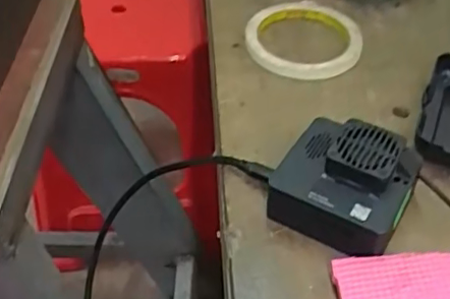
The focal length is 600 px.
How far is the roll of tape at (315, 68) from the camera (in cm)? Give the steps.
Endpoints: (244, 40), (363, 40)
Real size ≈ 10.0 cm
Apparent size = 363 - 244 = 119 px
Depth = focal length · real size / apparent size = 600 · 10.0 / 119 = 50.4 cm
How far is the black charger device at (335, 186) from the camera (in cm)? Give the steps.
Endpoints: (285, 154), (404, 209)
Real size ≈ 8.1 cm
Apparent size = √((404 - 285)² + (209 - 154)²) = 131 px
Depth = focal length · real size / apparent size = 600 · 8.1 / 131 = 37.1 cm
